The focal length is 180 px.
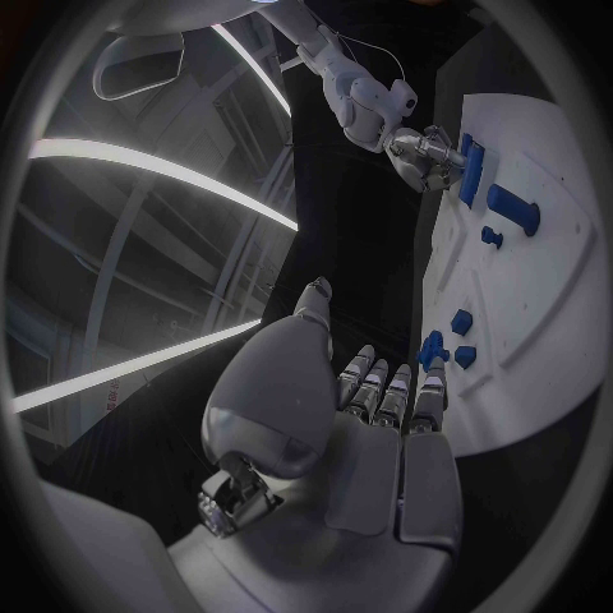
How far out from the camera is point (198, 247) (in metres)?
2.179

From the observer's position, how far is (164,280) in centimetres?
186.9

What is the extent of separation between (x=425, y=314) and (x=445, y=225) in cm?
14.8

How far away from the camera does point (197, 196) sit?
6.443 ft

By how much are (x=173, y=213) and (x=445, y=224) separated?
269.2cm

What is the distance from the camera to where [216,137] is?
1.978 metres

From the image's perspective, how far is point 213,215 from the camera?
2.243 metres

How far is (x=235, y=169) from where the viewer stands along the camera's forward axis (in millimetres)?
2419

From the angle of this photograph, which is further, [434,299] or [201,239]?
[201,239]

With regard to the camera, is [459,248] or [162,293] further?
[162,293]

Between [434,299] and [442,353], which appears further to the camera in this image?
[434,299]

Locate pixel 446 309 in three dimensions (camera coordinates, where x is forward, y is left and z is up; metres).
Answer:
(0.217, -0.211, -0.003)

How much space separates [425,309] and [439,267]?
0.096 metres

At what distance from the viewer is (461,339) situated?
0.154m

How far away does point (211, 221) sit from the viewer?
2.239 meters

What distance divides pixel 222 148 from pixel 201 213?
38.31 inches

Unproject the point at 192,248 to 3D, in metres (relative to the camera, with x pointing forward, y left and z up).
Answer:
(2.114, 1.673, 0.680)
